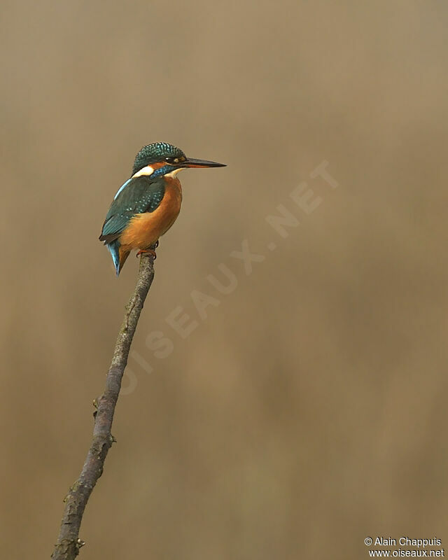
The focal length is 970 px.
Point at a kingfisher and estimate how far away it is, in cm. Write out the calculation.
Location: (147, 202)
Opposite edges: (113, 264), (178, 148)
Apparent span = √((178 - 113)² + (264 - 148)²) = 133 px
Physical span ≈ 11.2 cm
Depth = focal length × physical span / apparent span = 970 × 11.2 / 133 = 81.7 cm
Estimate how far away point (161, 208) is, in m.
0.810
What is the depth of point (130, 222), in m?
0.801
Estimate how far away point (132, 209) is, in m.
0.805
